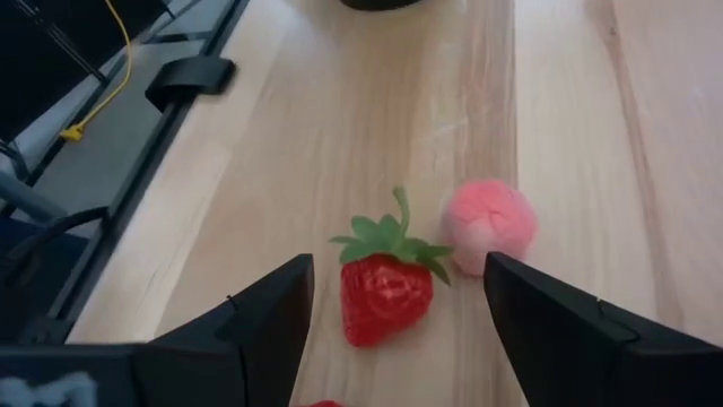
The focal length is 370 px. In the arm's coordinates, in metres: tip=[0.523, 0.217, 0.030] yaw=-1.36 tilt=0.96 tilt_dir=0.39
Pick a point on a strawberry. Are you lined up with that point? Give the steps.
Strawberry: at (385, 287)
Going straight down, the gripper lands at: (404, 283)
Error right in the image ~ -0.006 m
Error up in the image ~ -0.002 m
Image right, in the arm's axes = (cos(yaw), sin(yaw)) = (cos(-1.36), sin(-1.36)) = (0.209, -0.978)
Image up, in the arm's axes = (-sin(yaw), cos(yaw)) = (0.978, 0.209)
Move = error right * image right + error up * image up = -0.006 * (0.209, -0.978) + (-0.002) * (0.978, 0.209) = (-0.003, 0.005) m
Target = tip + move = (0.523, 0.217) + (-0.003, 0.005) = (0.520, 0.222) m
Length of the move = sqrt((-0.003)**2 + 0.005**2) = 0.006 m
Lined up (within 0.02 m)? 0.006 < 0.02, so yes
